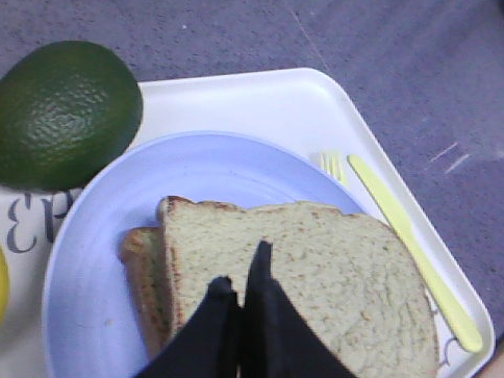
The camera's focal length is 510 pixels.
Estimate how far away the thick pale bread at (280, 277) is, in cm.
27.0
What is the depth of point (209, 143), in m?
0.320
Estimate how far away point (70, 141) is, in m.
0.240
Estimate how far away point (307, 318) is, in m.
0.244
